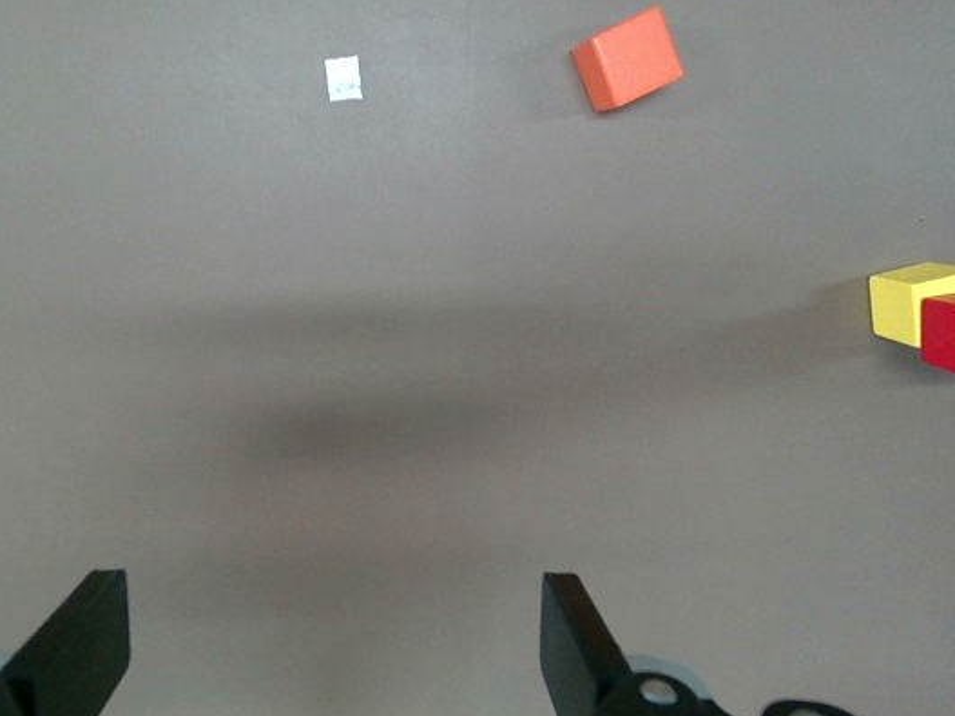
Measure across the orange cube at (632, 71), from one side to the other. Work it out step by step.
Physical size ≈ 5.3 cm
Edge pixels: (611, 25), (644, 96)
Size in pixels = √((644 − 611)² + (96 − 25)²) = 78 px
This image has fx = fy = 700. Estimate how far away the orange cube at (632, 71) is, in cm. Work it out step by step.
Distance = focal length × physical size ÷ size in pixels = 700 × 5.3 ÷ 78 = 47.6 cm
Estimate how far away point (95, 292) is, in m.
0.549
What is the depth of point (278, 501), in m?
0.587
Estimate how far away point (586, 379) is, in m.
0.569
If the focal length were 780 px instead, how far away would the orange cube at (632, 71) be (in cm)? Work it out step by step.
Distance = focal length × physical size ÷ size in pixels = 780 × 5.3 ÷ 78 = 53.0 cm
